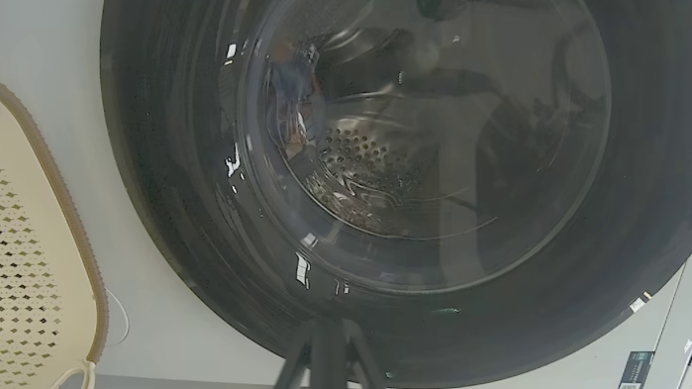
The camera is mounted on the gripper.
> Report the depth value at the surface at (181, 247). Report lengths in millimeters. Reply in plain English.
The distance from the camera to the surface at (181, 247) is 409mm.
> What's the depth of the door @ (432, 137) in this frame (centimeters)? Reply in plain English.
The door @ (432, 137) appears at a camera distance of 40.7cm.
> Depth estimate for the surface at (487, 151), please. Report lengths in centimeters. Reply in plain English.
In this image, the depth of the surface at (487, 151) is roughly 39.4cm.
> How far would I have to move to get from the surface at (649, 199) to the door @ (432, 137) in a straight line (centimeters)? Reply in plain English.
A string stretched from the surface at (649, 199) to the door @ (432, 137) would measure 16.6cm.
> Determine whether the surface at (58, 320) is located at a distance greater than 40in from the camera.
No.
